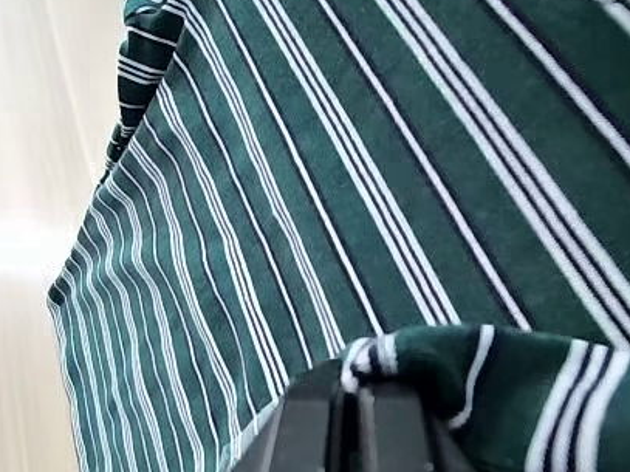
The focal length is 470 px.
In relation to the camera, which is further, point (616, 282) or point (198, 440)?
point (198, 440)

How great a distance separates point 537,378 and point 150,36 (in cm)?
24.5

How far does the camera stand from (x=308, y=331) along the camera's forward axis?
0.154m

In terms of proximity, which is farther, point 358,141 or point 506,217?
point 358,141

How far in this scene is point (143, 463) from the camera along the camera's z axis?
229 millimetres

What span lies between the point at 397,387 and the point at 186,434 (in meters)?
0.159

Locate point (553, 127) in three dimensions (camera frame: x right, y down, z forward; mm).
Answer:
(55, -25, 111)

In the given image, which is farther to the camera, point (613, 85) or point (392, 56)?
point (392, 56)

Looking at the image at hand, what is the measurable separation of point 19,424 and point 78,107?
0.270 m

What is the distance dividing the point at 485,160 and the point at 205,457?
0.524ft

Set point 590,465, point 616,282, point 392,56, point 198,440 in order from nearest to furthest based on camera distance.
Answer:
point 590,465 < point 616,282 < point 392,56 < point 198,440

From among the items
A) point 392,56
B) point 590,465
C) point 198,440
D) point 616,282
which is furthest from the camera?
point 198,440

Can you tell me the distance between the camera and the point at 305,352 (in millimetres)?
153

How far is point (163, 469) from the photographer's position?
0.214 meters

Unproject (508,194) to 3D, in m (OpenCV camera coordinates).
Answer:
(0.047, -0.010, 0.115)

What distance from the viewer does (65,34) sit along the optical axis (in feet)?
1.295

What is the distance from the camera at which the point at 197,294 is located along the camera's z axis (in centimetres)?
21.2

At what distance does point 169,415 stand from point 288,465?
178 mm

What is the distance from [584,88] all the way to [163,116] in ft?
0.654

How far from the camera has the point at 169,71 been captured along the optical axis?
0.834 ft

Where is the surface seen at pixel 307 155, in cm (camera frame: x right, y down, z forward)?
(-0.2, -2.7, 16.9)

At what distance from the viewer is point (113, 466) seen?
255mm

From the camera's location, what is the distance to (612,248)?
0.097 m
